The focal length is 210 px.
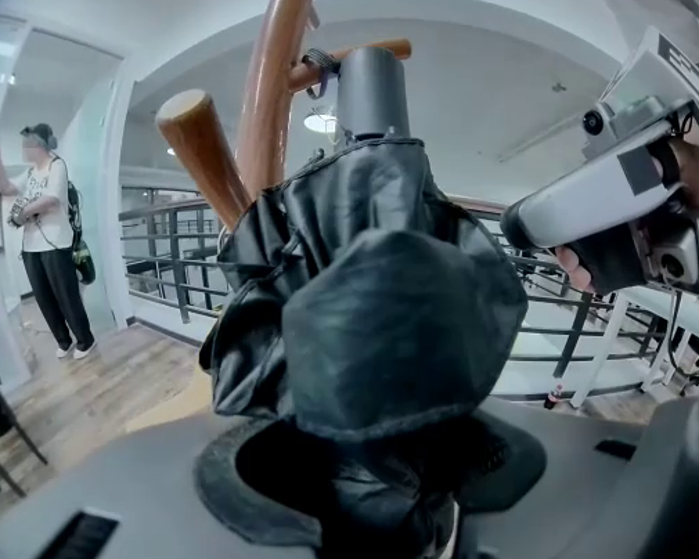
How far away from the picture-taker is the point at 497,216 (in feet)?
2.669

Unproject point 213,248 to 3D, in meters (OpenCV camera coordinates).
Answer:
(-4.131, -0.966, 5.871)

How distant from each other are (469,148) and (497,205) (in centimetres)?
503.2

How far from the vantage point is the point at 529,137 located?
3.325 metres

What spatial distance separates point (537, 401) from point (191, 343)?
2.271 m

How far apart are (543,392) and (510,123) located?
5.082m

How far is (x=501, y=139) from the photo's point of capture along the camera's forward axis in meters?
3.630

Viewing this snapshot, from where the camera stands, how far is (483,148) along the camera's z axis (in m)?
4.166

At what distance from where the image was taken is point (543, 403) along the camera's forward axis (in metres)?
0.795

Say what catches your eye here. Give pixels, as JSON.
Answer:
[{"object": "bunched black umbrella", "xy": [393, 302]}]

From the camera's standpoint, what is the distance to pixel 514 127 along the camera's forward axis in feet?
10.403

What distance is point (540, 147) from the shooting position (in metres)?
3.513

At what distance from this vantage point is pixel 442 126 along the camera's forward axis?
11.844 feet

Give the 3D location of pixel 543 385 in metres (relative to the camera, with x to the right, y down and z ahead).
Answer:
(1.138, 0.628, 0.851)
